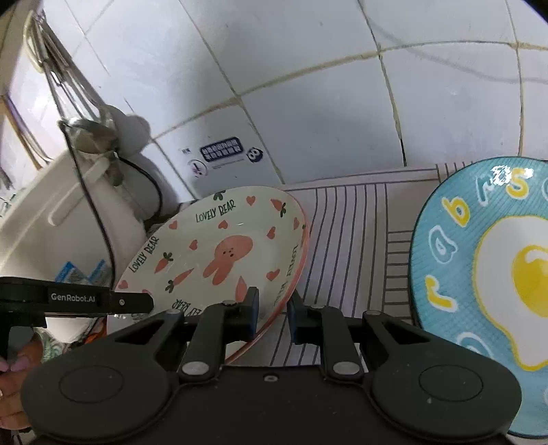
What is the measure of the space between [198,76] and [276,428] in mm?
294

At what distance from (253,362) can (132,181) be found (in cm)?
34.0

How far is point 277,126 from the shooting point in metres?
0.26

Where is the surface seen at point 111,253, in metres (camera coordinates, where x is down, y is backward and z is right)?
(0.021, -0.258, -0.187)

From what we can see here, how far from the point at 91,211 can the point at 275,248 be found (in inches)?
9.61

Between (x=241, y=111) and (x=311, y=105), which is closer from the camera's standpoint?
(x=311, y=105)

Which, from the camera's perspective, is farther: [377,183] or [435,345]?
[377,183]

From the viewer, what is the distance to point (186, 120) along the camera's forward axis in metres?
0.28

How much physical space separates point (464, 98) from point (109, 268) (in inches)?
17.69

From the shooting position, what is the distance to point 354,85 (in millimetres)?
197

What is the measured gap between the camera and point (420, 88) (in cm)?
17.5

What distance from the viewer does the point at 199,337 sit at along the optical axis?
71 mm

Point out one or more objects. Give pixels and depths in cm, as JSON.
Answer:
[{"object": "tiled wall", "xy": [308, 103], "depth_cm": 22.5}, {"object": "striped mat", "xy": [349, 233], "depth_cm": 21.1}]

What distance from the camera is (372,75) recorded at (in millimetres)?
183

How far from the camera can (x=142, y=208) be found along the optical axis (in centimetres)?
39.5

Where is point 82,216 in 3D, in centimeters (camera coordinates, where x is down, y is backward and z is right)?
(-2.5, -24.9, -23.1)

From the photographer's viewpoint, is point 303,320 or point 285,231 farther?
point 285,231

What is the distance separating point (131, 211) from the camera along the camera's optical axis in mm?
354
